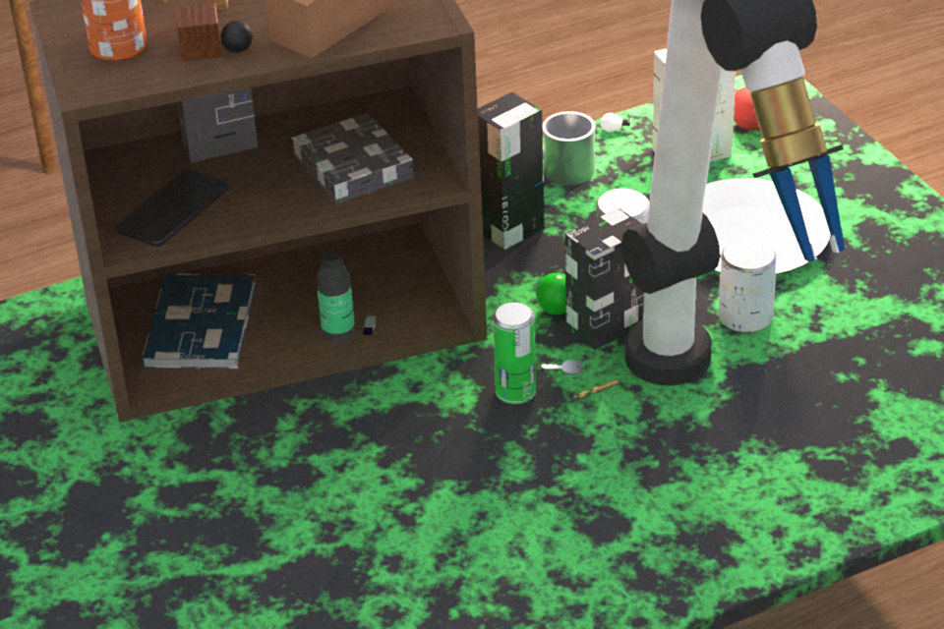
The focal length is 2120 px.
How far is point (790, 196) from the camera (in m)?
2.34
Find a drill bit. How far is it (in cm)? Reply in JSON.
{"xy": [597, 388], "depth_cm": 277.6}
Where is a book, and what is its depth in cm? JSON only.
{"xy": [200, 321], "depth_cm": 287.3}
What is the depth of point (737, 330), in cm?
286.0
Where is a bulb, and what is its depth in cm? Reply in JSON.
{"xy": [614, 122], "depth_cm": 323.8}
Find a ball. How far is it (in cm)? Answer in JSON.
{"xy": [552, 294], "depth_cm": 287.3}
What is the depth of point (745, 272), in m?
2.80
